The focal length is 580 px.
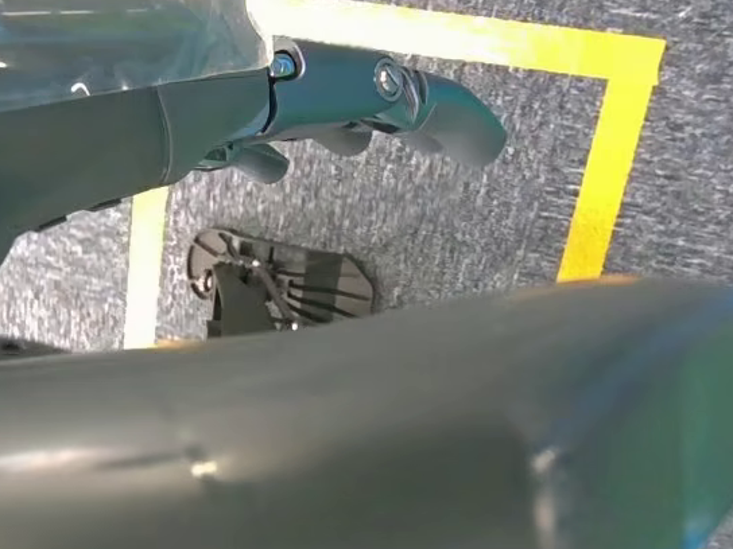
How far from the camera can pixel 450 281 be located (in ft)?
1.897

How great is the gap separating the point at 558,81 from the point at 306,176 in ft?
0.802

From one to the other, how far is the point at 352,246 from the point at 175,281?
204 millimetres

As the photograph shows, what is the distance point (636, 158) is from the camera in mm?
524

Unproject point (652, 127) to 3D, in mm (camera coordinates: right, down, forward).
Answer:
(248, -128, 516)

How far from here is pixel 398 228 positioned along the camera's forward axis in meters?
0.573

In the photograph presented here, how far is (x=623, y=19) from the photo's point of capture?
499mm

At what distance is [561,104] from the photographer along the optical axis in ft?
1.712

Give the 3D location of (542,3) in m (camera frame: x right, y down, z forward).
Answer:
(0.149, -0.230, 0.505)

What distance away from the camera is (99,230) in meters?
0.633

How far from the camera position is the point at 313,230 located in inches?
23.17

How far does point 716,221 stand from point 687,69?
13.5 centimetres

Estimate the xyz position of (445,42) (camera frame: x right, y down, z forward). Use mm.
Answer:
(69, -206, 523)

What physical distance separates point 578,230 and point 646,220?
5.8 cm

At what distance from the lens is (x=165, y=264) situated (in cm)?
62.8

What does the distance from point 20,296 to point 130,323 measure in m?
0.145

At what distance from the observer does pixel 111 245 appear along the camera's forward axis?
634 mm

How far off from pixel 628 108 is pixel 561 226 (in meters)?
0.115
